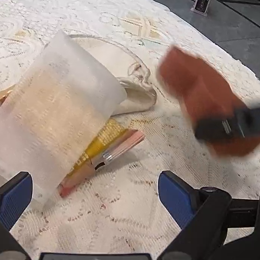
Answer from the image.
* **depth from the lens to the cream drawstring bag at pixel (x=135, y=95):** 31.1 centimetres
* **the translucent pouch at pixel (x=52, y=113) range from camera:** 23.1 centimetres
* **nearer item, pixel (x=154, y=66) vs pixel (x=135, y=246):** Pixel (x=135, y=246)
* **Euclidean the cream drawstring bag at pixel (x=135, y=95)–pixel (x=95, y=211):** 14.2 centimetres
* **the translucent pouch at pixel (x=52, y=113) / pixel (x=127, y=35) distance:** 25.8 centimetres
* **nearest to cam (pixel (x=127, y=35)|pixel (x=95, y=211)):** Pixel (x=95, y=211)
